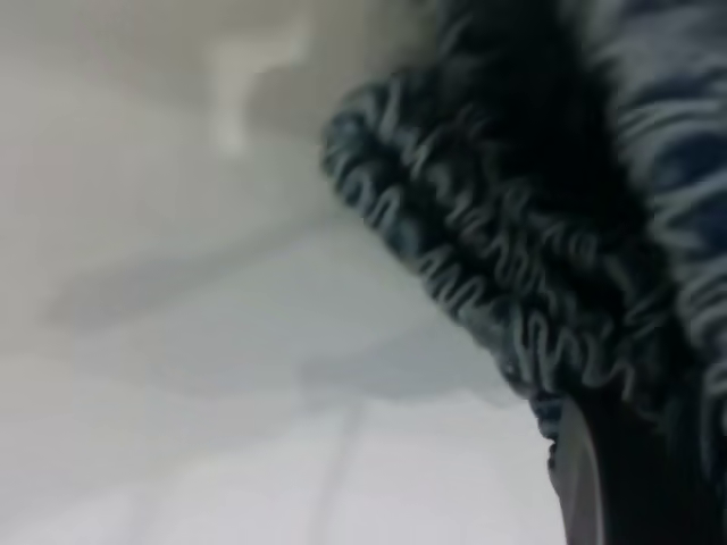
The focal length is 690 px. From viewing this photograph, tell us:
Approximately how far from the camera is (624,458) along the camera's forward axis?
0.101 metres

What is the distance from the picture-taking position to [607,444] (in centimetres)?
10.4

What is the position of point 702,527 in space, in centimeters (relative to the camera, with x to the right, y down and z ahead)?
(4.2, 3.1, 8.9)

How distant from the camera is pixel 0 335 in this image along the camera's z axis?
217 millimetres

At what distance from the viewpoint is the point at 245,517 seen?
261mm

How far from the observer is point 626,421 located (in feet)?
0.365

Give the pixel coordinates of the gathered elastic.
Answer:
(489, 261)

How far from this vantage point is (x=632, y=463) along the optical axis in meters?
0.100

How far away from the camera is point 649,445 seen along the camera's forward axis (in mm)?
105

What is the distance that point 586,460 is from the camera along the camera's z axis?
0.342 feet
